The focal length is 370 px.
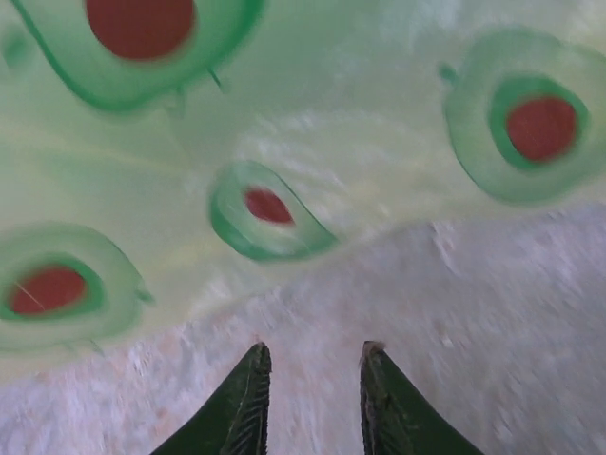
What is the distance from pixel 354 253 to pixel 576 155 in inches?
3.40

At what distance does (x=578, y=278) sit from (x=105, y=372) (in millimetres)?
206

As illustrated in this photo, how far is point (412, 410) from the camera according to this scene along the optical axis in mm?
61

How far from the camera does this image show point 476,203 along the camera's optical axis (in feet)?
0.455

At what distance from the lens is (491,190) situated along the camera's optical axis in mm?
137

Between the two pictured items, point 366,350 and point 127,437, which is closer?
point 366,350

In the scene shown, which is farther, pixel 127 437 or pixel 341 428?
pixel 127 437

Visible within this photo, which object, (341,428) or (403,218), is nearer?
(341,428)

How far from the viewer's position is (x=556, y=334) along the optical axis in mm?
111

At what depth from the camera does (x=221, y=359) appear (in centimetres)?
15.9

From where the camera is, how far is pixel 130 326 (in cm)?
19.0

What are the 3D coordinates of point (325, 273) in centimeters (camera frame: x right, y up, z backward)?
(0.9, -1.9, -15.4)

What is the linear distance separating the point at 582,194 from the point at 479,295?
49 millimetres

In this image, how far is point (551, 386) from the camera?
10.6 cm

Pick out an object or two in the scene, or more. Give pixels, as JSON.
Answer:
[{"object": "avocado prints", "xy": [270, 213]}]

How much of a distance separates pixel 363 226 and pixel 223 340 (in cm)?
7.8

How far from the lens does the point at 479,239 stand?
13.3cm

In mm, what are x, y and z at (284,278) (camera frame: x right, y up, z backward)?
(-8, -22, -161)
